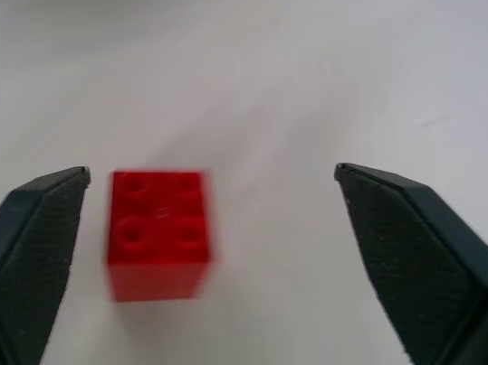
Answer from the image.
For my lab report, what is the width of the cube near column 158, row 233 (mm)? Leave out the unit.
32
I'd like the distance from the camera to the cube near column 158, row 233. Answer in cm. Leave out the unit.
11.2
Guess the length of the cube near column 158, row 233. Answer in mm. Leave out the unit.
48
